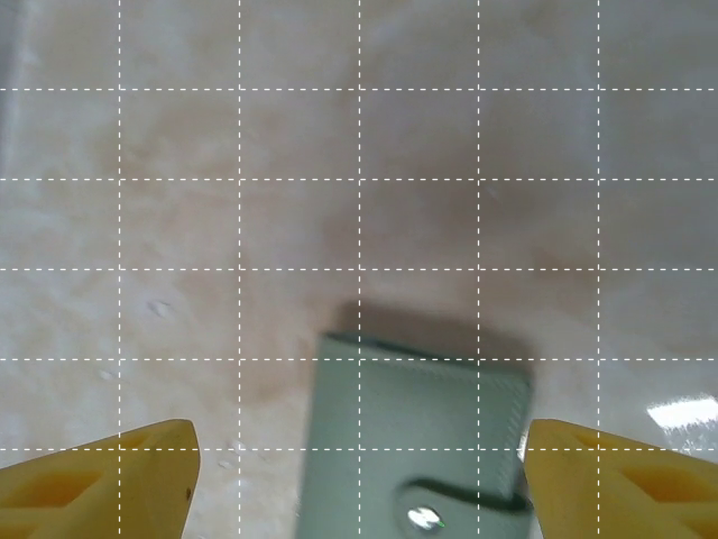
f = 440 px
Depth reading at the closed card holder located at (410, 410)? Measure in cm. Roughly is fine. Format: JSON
{"result_cm": 15}

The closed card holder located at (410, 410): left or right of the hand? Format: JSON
{"result": "right"}

